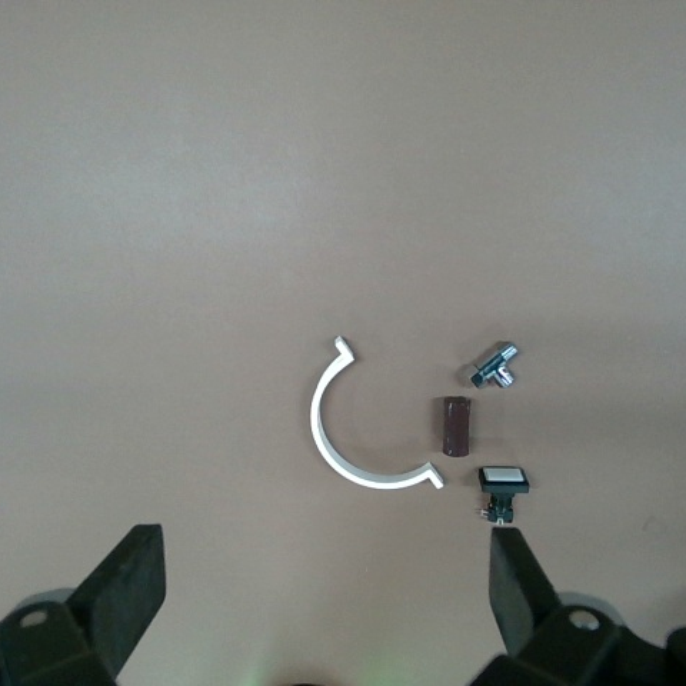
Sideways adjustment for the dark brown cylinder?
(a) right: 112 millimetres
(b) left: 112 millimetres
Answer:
(a) right: 112 millimetres
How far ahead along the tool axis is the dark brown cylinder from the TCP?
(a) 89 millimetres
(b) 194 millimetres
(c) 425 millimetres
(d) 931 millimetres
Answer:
(c) 425 millimetres
